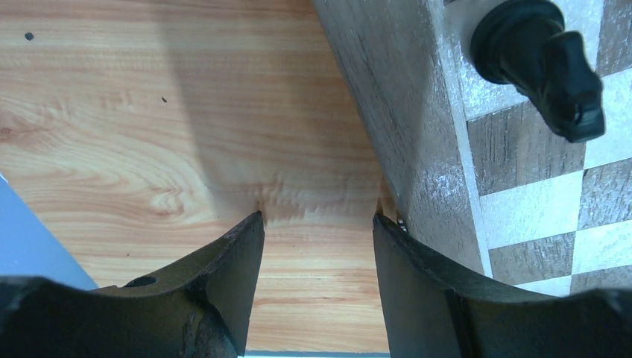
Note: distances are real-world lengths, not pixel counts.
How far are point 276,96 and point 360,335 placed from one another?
0.192 m

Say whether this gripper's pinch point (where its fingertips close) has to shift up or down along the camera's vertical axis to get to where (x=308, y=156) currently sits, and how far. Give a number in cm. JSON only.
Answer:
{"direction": "up", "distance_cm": 2.8}

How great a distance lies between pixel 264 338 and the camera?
0.242 meters

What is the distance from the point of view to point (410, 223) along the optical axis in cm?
12.1

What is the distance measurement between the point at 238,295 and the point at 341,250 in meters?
0.074

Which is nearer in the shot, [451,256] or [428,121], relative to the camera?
[428,121]

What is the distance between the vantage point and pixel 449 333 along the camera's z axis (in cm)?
6.4

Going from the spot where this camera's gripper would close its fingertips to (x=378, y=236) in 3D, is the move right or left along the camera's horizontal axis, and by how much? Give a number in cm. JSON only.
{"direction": "right", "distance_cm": 2.5}

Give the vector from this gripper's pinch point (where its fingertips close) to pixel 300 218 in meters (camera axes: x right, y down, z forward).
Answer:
(-0.008, 0.000, 0.001)

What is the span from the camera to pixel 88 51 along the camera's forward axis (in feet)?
0.331

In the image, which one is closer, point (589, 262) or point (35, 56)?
point (35, 56)

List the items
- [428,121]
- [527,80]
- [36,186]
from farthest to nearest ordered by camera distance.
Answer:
[36,186], [428,121], [527,80]

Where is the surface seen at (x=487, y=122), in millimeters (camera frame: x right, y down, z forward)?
(49, -18, 95)

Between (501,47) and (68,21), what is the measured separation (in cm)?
12.0

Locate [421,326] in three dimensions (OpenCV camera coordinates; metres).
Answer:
(0.025, 0.036, 0.080)

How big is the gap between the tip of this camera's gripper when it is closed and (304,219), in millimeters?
7

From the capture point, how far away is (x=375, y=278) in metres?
0.182

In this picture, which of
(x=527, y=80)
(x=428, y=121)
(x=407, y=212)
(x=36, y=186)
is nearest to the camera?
(x=527, y=80)

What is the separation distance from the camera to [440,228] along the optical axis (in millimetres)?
120

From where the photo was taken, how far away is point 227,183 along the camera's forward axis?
137 mm

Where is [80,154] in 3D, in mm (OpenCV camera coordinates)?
(-97, -11, 129)

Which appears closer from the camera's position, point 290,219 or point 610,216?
point 610,216

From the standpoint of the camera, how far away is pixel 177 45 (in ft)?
0.325

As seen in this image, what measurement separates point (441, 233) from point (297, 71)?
79 mm

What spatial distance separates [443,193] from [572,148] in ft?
0.129

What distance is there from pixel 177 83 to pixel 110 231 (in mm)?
98

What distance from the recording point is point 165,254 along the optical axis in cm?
17.3
